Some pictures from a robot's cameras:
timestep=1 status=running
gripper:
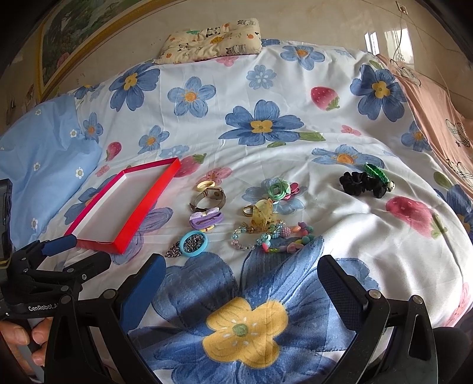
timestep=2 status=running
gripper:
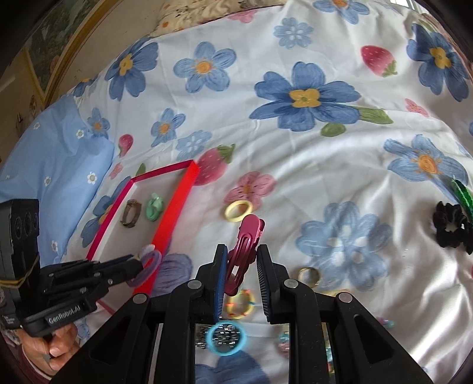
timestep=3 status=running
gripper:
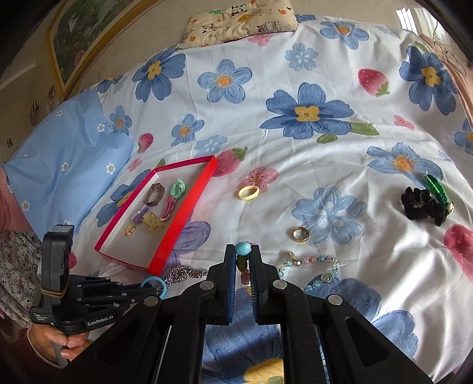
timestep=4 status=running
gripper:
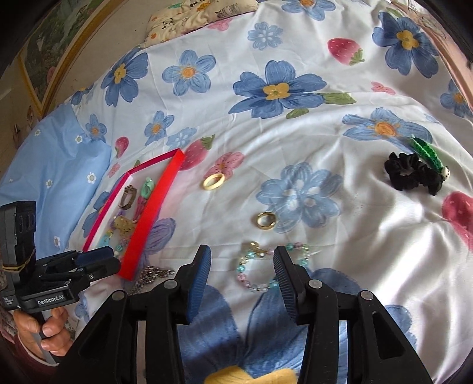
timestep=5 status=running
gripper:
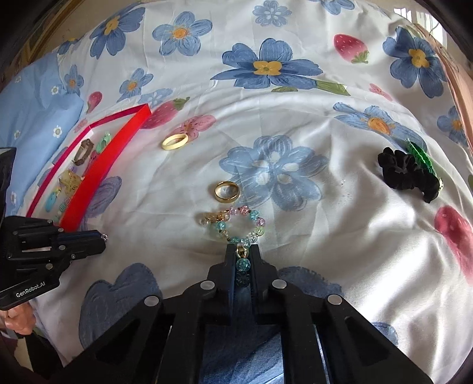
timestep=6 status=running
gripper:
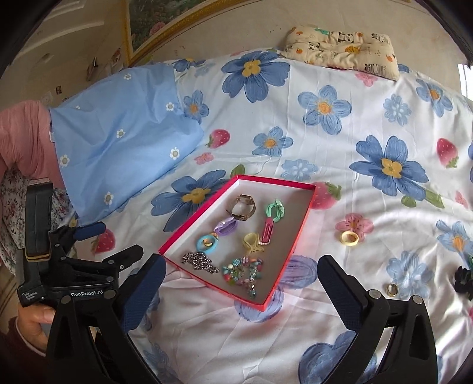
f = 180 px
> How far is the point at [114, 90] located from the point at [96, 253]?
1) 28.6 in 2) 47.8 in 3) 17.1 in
1
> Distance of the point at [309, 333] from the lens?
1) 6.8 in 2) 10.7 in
1
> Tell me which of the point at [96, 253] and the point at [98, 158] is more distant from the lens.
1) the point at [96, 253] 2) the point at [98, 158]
2
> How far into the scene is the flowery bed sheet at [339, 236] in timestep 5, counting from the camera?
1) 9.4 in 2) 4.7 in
2
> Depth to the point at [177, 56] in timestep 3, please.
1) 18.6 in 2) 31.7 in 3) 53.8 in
1
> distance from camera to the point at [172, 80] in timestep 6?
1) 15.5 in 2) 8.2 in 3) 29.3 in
3
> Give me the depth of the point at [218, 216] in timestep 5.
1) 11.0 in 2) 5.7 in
2
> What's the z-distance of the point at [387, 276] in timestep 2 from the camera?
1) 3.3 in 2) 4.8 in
2
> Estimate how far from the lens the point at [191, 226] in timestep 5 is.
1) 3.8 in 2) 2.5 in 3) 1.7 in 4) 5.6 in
4
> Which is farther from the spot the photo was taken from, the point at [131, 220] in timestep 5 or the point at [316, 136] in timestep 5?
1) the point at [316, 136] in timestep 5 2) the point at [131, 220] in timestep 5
1
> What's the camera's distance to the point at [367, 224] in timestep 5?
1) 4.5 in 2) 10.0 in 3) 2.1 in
1
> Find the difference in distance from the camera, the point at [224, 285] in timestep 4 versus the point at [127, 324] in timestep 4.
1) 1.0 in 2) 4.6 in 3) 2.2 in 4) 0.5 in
2
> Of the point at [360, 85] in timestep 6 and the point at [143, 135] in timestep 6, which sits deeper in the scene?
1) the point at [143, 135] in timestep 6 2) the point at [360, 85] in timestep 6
1
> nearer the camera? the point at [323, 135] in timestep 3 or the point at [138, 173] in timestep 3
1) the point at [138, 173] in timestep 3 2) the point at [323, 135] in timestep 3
2
